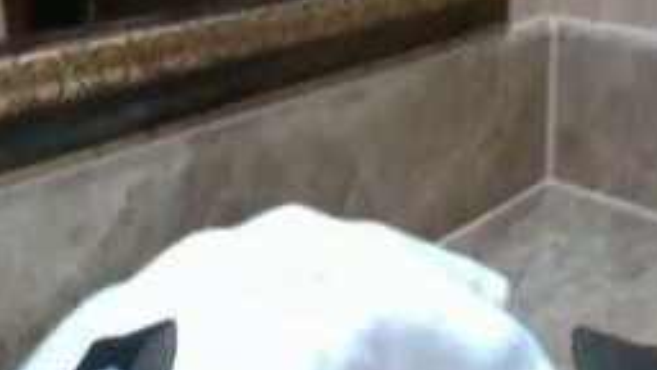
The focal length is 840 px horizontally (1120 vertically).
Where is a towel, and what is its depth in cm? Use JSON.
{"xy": [319, 325], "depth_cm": 38.1}
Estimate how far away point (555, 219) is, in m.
0.746
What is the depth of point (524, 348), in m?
0.444
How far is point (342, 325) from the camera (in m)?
0.385
